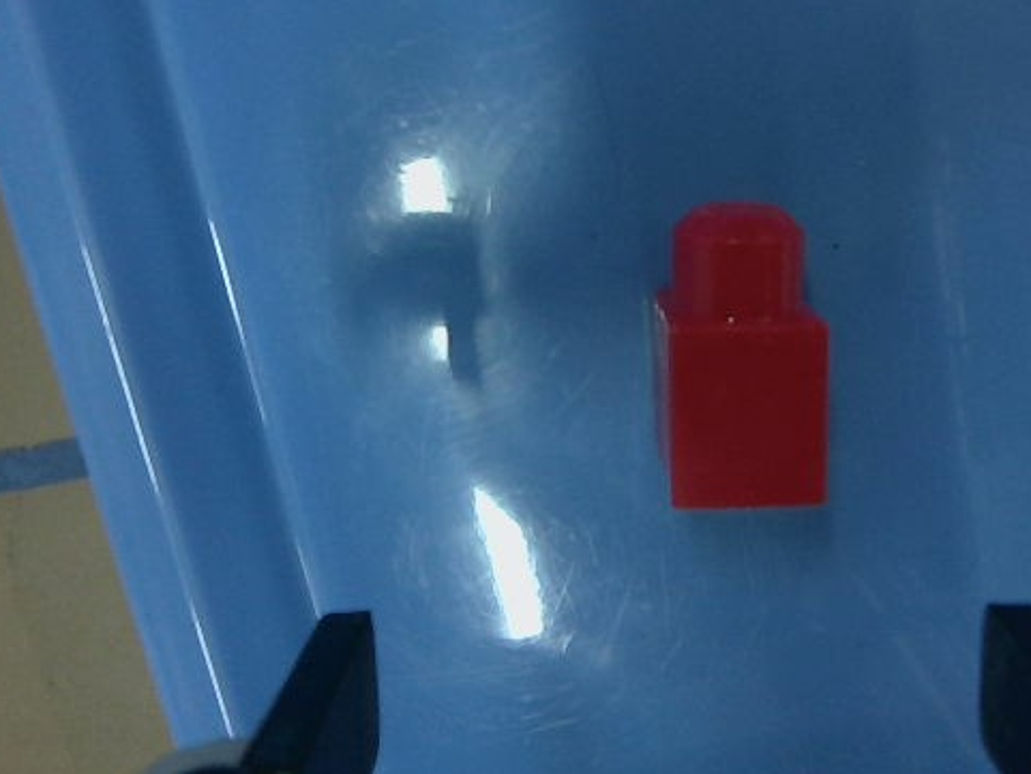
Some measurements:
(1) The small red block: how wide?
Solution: 3.2 cm
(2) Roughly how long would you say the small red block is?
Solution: 6.1 cm
